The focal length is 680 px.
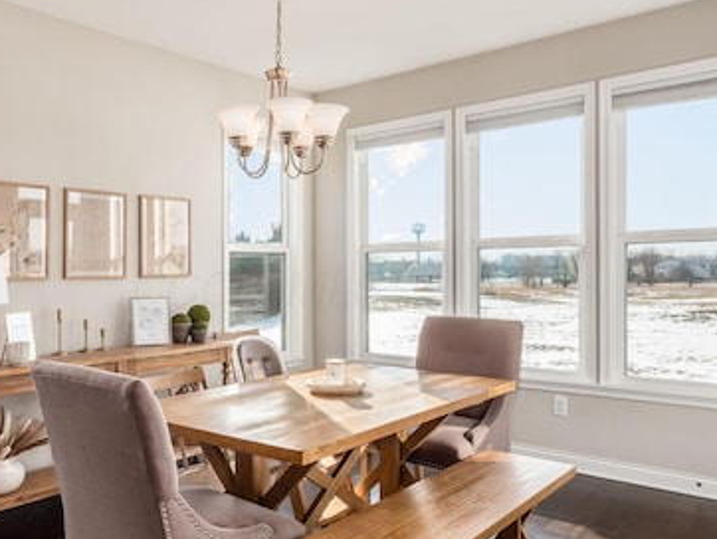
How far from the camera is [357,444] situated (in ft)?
6.96

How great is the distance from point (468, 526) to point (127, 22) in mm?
3209

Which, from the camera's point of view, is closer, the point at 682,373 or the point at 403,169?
the point at 682,373

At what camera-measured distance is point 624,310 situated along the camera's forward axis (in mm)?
4261

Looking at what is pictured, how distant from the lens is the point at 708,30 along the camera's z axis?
398cm

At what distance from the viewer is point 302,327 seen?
17.7 feet

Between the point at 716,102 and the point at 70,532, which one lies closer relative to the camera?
the point at 70,532

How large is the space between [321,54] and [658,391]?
114 inches

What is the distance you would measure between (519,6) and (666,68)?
0.88m

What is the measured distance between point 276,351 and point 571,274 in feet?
6.65

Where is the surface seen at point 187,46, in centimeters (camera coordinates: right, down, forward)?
(-110, -142, 425)

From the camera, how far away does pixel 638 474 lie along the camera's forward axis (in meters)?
4.12

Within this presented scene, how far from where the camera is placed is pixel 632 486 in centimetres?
407

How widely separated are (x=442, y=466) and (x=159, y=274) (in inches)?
84.3

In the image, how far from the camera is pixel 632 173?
4.25m

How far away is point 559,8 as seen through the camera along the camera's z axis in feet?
13.1

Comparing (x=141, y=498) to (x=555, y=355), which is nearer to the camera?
(x=141, y=498)

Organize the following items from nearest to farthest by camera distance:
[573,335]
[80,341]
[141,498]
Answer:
1. [141,498]
2. [80,341]
3. [573,335]

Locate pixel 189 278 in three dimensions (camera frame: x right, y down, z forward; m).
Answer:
(-1.14, 0.06, 4.44)

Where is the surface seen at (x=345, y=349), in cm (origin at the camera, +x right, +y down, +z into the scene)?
(-12, 63, 535)

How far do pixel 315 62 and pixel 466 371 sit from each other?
2413mm

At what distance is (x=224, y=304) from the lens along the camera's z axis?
4692mm

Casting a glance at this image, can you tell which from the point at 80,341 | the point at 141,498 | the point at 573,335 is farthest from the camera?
the point at 573,335
